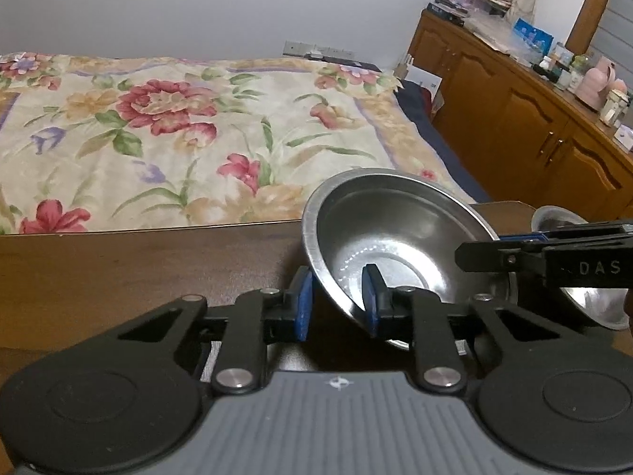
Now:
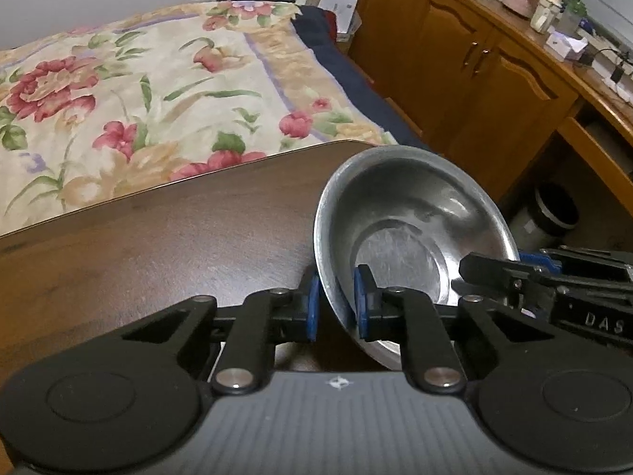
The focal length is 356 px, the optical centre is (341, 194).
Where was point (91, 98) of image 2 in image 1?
[212, 126]
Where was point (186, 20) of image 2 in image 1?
[298, 74]
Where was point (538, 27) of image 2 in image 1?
[607, 120]
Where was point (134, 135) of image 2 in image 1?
[258, 171]
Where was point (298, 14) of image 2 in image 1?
[400, 87]
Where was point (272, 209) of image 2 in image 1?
hidden
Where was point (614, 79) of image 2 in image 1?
out of view
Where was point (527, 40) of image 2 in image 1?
[598, 132]
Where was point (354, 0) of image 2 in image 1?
[438, 80]
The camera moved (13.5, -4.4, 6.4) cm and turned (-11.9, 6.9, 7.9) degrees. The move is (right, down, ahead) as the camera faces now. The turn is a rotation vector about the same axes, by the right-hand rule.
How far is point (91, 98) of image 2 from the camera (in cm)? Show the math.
In image 1: (212, 126)
Lens distortion: too large to triangulate
Estimated depth ≈ 60.7 cm
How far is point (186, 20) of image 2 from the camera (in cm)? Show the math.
In image 1: (298, 74)
Lens distortion: too large to triangulate
Estimated depth ≈ 88.0 cm
